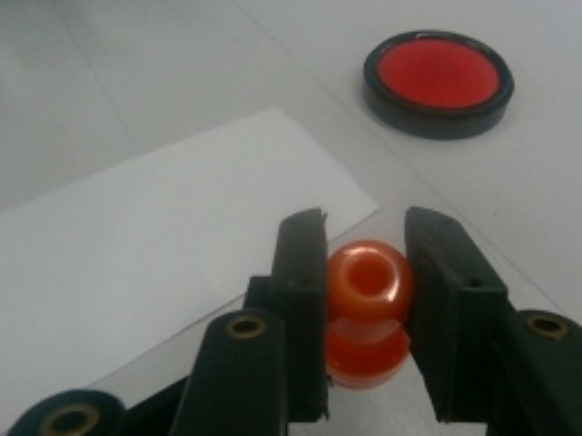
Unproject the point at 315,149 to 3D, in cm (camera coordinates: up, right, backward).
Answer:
(3.0, 1.1, -21.2)

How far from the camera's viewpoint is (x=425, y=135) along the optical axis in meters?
0.211

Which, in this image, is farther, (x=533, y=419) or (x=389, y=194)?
(x=389, y=194)

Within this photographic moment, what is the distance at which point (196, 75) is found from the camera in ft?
0.818

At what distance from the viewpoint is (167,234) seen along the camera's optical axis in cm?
18.6

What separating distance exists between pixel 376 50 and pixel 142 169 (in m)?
0.123

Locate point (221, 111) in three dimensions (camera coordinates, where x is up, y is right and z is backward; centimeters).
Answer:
(5.0, -3.2, -23.1)

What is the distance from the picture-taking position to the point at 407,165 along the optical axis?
0.670 feet

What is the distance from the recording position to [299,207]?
0.628 ft

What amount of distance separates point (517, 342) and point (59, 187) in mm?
189

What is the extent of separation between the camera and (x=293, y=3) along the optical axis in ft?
0.960

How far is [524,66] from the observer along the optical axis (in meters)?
0.245

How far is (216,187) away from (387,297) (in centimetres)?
12.5

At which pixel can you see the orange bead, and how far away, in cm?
(369,284), 8.8 cm

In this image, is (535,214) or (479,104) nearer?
(535,214)

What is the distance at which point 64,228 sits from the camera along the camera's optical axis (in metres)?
0.191

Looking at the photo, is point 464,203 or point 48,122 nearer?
point 464,203

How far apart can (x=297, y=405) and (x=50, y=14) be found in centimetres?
29.7
